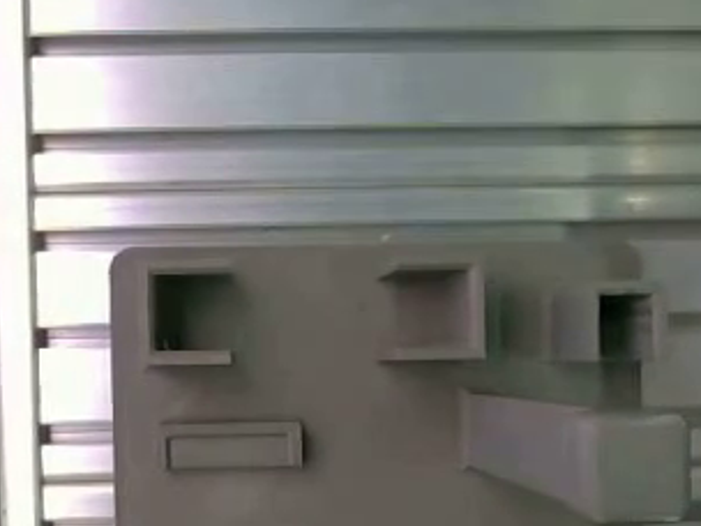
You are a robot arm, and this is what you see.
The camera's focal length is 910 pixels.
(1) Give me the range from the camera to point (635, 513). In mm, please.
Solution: approx. 242 mm
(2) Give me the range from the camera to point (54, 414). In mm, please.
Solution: approx. 360 mm
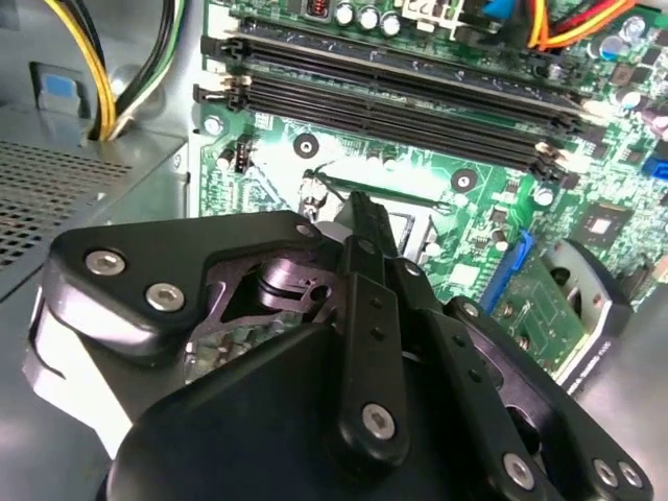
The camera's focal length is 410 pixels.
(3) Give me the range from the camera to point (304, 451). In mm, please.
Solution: approx. 61 mm
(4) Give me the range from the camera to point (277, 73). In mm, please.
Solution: approx. 173 mm
